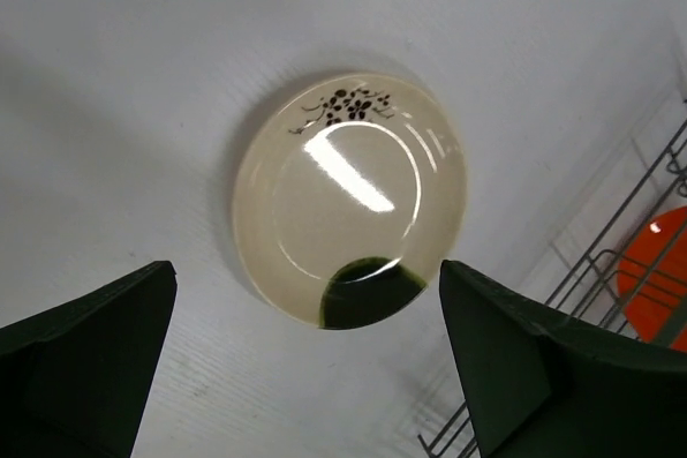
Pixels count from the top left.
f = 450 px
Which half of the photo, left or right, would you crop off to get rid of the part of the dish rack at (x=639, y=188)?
Right
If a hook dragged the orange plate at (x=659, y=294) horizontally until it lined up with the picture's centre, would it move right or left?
Left
